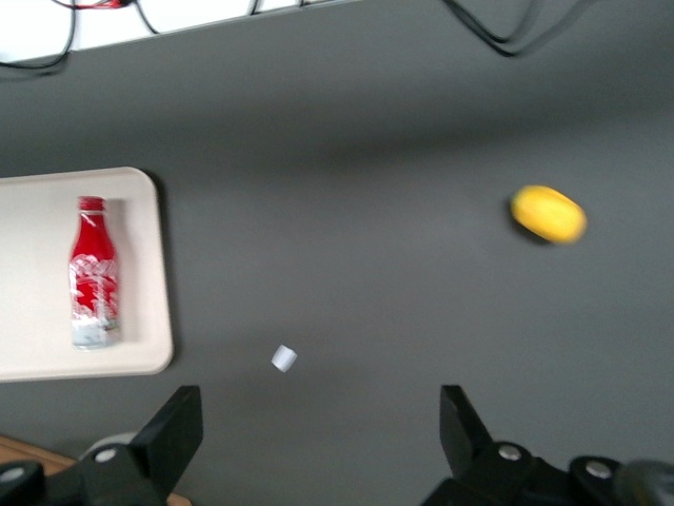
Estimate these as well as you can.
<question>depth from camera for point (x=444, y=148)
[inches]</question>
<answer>~20.0 in</answer>
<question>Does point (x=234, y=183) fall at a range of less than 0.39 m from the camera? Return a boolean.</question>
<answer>false</answer>
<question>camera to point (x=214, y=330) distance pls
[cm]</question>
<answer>~53.9 cm</answer>
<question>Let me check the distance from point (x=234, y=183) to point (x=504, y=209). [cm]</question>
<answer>~34.7 cm</answer>
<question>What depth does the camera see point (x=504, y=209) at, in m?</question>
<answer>~0.505 m</answer>
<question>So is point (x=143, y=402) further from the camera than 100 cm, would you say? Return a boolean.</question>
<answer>false</answer>
